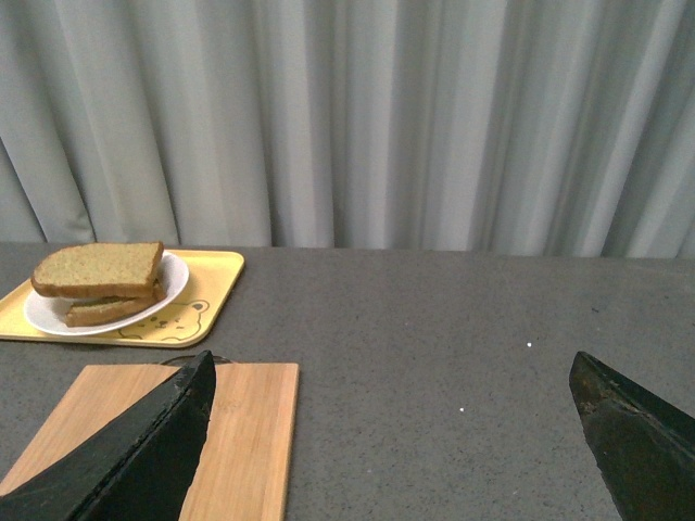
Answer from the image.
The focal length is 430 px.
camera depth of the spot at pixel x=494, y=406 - 449 millimeters.
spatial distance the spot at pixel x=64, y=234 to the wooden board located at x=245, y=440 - 585 millimeters.
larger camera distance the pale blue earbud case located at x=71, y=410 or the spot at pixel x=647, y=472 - Not in this picture.
